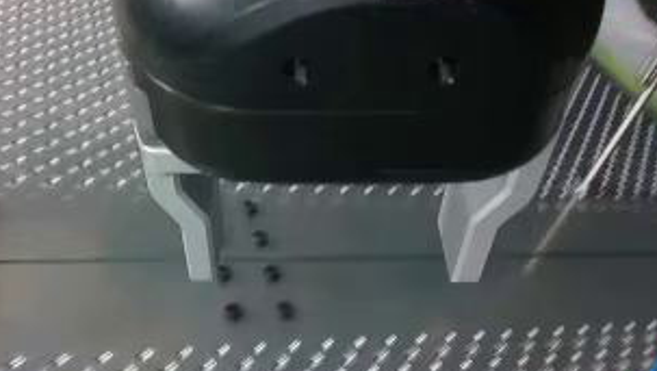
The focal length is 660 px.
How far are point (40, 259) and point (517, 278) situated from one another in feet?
1.01

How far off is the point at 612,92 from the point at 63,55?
0.59 meters

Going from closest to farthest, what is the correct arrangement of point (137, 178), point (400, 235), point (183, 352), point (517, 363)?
1. point (183, 352)
2. point (517, 363)
3. point (137, 178)
4. point (400, 235)

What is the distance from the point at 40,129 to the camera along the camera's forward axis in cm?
44.3

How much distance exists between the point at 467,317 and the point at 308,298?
102 mm

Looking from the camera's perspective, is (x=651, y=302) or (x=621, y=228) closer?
(x=651, y=302)

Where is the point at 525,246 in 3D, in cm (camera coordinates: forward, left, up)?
(49.2, -14.4, -4.5)

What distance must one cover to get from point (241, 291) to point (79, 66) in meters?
0.26

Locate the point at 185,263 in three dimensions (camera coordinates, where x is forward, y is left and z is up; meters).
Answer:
(0.381, 0.084, -0.046)

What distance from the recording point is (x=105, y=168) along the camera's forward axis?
43.0 cm

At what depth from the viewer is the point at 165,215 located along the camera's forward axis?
0.41 metres

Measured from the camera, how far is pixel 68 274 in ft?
1.15

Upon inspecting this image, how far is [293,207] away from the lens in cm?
45.2

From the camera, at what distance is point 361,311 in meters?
0.39

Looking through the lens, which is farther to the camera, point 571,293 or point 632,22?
point 632,22

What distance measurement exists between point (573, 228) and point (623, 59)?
17.00 inches

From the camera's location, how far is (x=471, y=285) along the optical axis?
43.9 cm

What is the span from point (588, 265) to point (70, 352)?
14.39 inches

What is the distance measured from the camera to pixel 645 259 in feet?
1.71

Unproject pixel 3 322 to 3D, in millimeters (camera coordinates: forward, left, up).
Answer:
(315, 161, -68)

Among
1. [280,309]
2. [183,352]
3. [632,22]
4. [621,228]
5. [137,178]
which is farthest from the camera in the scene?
[632,22]

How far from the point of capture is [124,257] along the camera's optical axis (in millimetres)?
371

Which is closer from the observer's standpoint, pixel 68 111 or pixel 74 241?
pixel 74 241
